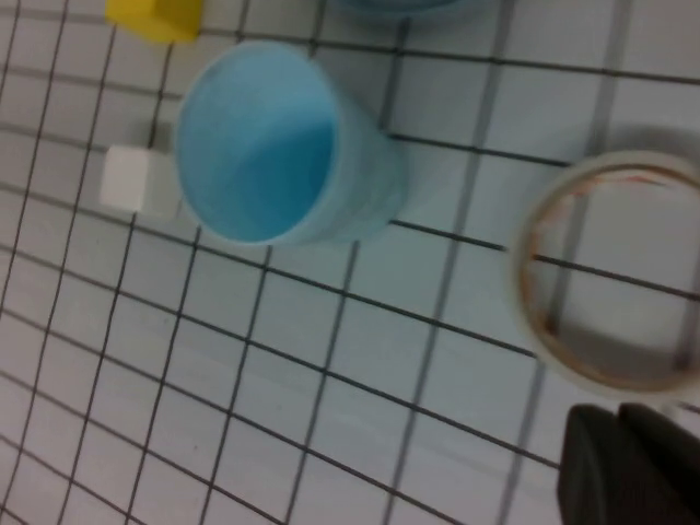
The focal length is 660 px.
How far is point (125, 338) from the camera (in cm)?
39.5
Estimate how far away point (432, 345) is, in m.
0.311
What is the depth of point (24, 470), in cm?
42.3
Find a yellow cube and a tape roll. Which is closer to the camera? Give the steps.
Yellow cube: at (161, 21), depth ≈ 36.1 cm
Tape roll: at (667, 172), depth ≈ 26.1 cm
Comparison: 26.1 < 36.1
Closer to the camera: tape roll
